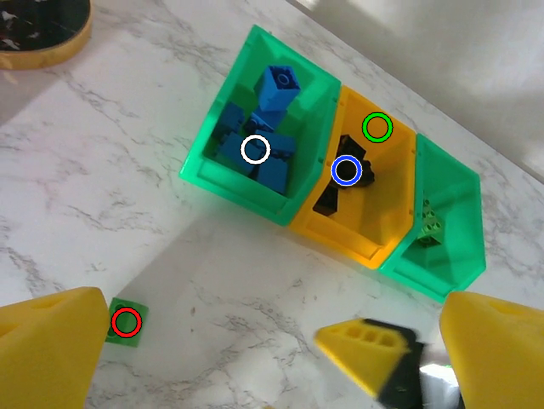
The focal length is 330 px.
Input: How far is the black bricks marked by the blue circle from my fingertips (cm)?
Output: 33
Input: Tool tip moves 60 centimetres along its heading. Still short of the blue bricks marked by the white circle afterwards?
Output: No
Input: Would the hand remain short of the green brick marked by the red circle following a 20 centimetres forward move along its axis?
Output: No
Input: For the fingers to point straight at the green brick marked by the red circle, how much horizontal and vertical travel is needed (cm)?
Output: left: 11; down: 13
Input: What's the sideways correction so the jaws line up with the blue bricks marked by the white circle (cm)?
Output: left: 2
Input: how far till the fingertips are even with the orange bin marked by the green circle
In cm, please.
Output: 35
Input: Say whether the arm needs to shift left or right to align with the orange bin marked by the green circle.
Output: right
